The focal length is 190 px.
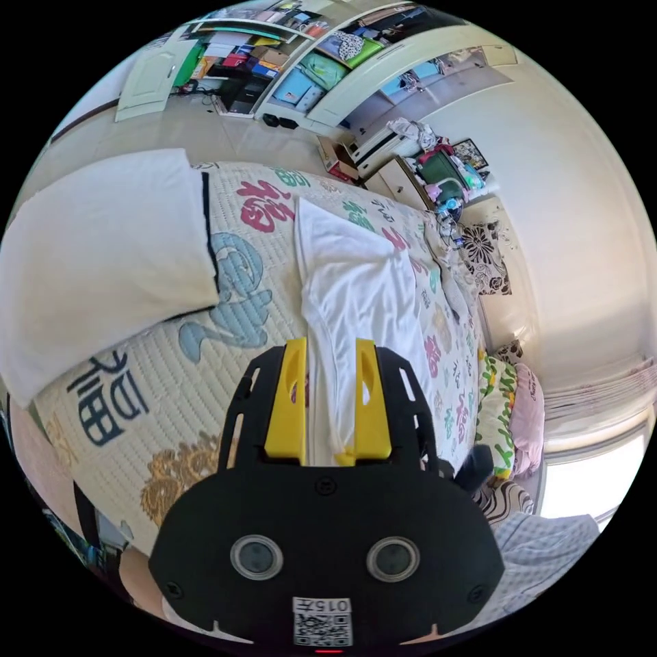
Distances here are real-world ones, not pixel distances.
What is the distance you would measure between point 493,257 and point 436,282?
1.031m

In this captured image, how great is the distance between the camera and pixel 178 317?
175 millimetres

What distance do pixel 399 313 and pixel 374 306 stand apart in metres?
0.085

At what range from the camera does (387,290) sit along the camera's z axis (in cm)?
41.9

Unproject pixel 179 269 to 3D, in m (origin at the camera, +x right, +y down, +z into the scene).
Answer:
(-0.128, -0.054, 0.124)

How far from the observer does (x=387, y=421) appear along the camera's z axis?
71 millimetres

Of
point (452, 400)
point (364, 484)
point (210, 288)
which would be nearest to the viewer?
point (364, 484)

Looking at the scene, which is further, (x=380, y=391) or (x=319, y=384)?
(x=319, y=384)

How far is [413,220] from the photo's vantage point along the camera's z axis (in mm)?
811

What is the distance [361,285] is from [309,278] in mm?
120

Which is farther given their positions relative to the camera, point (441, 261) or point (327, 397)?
point (441, 261)

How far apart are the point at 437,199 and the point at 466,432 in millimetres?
1673

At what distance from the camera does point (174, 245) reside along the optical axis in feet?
0.383

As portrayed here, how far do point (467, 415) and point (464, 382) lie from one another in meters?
0.168

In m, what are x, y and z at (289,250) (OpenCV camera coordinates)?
(-0.070, -0.137, 0.290)

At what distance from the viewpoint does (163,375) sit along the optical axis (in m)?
0.152

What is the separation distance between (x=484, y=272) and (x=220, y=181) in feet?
5.790

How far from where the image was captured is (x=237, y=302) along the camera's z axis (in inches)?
8.86

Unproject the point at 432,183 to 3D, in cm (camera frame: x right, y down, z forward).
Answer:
(83.2, -126.6, 117.0)

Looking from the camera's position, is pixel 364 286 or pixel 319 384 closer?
pixel 319 384

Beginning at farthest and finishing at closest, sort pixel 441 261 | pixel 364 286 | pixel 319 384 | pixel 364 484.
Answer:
pixel 441 261, pixel 364 286, pixel 319 384, pixel 364 484

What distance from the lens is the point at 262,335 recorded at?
0.772 ft

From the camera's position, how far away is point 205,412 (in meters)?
0.171
